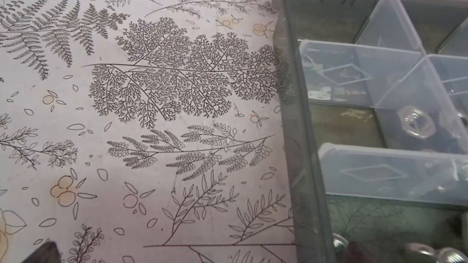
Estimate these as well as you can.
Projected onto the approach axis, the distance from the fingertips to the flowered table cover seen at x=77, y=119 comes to 0.110 metres.
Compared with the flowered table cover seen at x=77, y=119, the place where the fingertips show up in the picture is lower.
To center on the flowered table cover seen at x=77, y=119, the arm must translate left.
